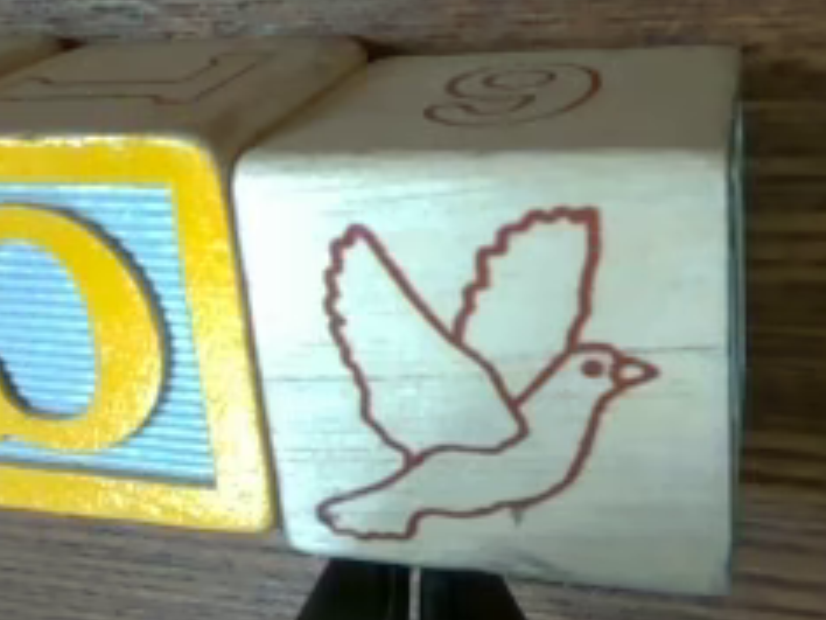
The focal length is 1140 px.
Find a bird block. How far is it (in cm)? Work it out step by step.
Location: (488, 208)
Edges: (257, 320), (740, 320)
Span in the image = 740 − 257 = 483 px
True span ≈ 3.0 cm
Distance = focal length × true span / span in the image = 1140 × 3.0 / 483 = 7.1 cm
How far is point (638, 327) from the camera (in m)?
0.065
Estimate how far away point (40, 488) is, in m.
0.082
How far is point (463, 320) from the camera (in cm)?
6.8
